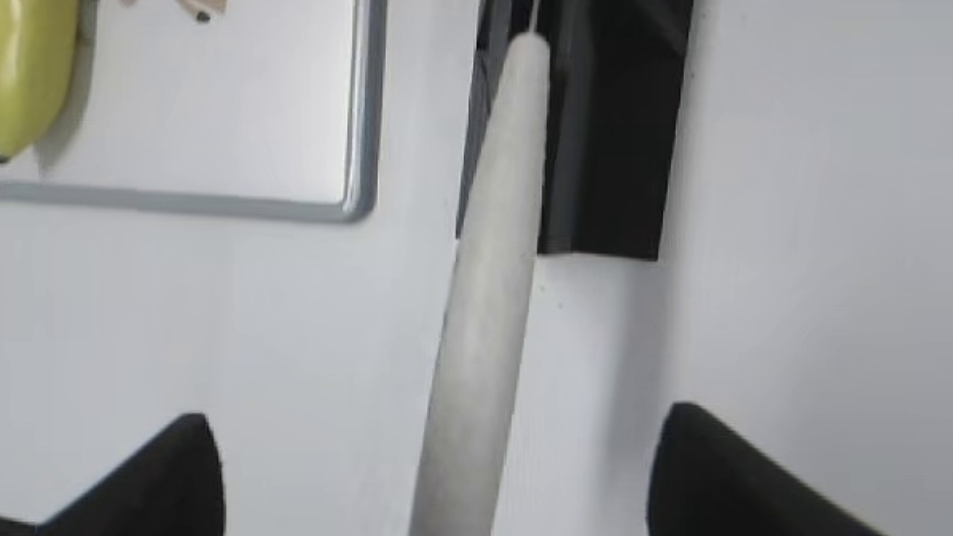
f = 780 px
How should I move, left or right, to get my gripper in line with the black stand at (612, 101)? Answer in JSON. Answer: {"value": "right"}
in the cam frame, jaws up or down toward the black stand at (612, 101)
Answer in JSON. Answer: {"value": "up"}
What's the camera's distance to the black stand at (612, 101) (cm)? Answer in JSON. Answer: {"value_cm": 28.4}
